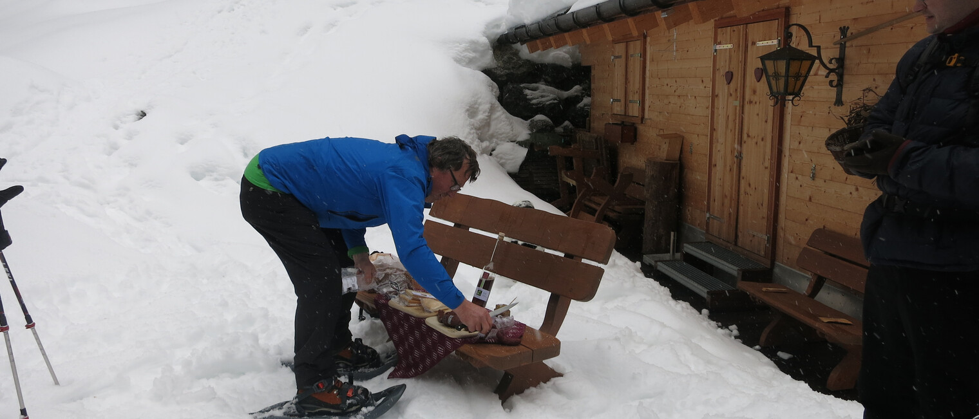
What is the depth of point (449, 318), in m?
3.018
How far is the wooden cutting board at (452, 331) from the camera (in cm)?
293.9
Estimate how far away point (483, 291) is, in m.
3.366
